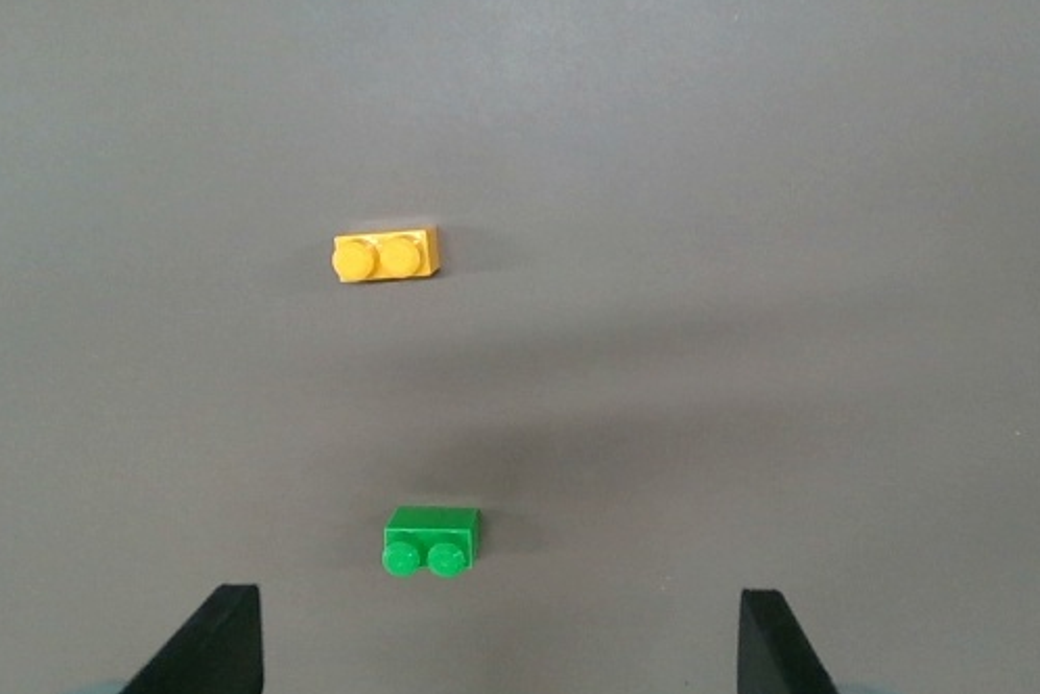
Estimate how far the green brick @ (x=420, y=536) lies from the yellow block @ (x=366, y=253) in the physical scene. Answer in centimetres. Answer: 20.6 centimetres.
Looking at the green brick @ (x=420, y=536), how wide is it in centimetres? Answer: 6.5 centimetres.
Let me know the depth of the green brick @ (x=420, y=536). Answer in centimetres. Answer: 57.8 centimetres.
